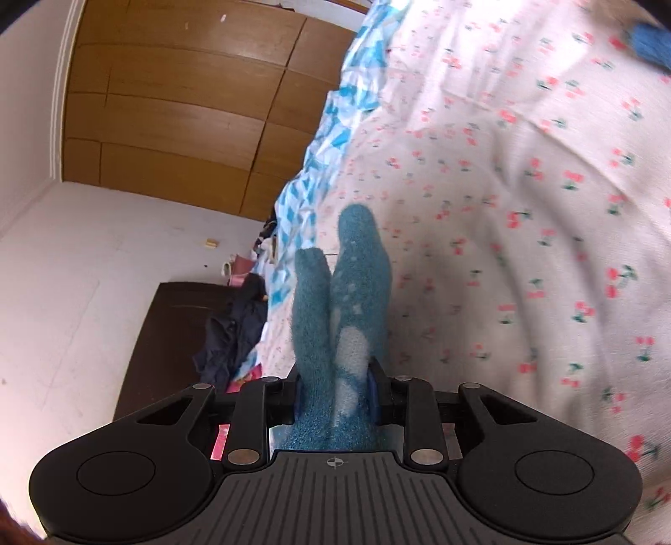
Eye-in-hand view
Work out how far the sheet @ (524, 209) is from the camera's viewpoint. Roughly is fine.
Roughly 0.16 m.
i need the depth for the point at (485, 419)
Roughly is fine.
Roughly 0.07 m.
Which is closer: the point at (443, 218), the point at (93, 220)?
The point at (443, 218).
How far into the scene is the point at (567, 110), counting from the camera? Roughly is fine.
Roughly 0.11 m.
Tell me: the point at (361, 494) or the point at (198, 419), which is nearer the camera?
The point at (361, 494).
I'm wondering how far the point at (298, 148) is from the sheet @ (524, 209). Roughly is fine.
Roughly 2.22 m.
